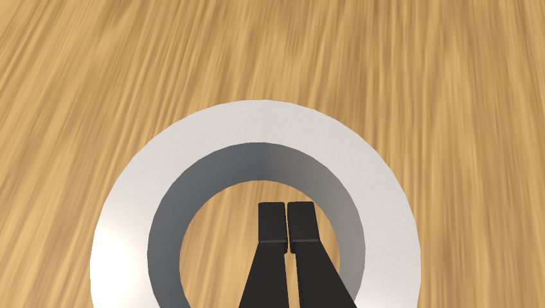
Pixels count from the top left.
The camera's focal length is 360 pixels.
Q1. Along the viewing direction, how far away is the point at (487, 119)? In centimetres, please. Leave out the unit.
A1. 19.9

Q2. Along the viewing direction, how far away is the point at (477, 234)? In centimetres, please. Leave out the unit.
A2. 17.5

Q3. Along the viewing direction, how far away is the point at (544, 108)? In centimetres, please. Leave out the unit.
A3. 20.2

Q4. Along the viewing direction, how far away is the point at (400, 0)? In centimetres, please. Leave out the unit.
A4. 23.1

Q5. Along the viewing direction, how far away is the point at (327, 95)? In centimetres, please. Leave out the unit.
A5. 20.4

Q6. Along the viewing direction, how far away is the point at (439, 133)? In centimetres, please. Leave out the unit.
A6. 19.5

